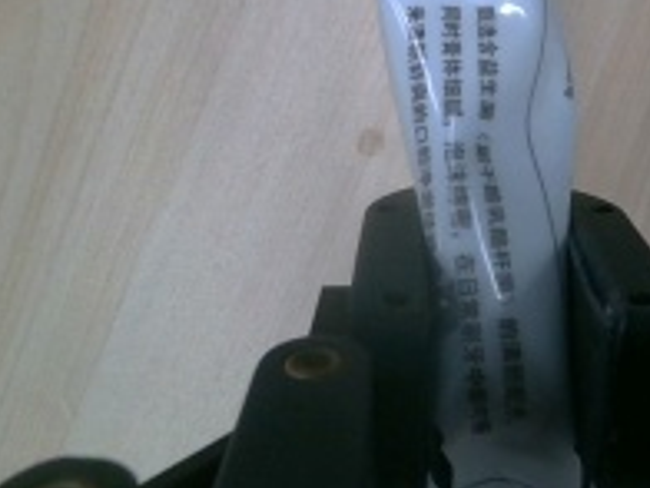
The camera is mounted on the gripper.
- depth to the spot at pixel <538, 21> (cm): 7.2
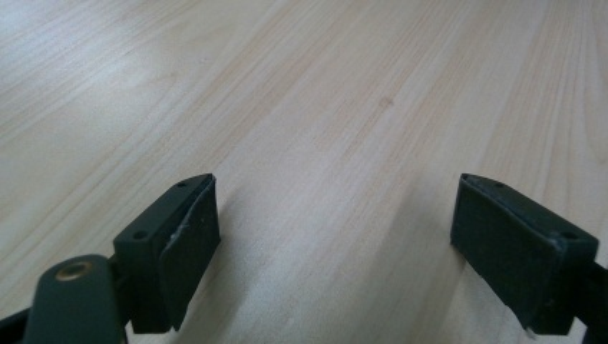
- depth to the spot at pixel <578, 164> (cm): 11.7
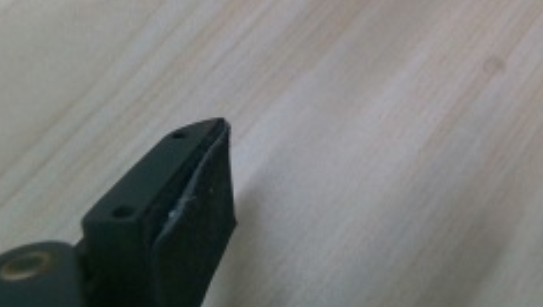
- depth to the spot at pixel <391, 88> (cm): 13.0
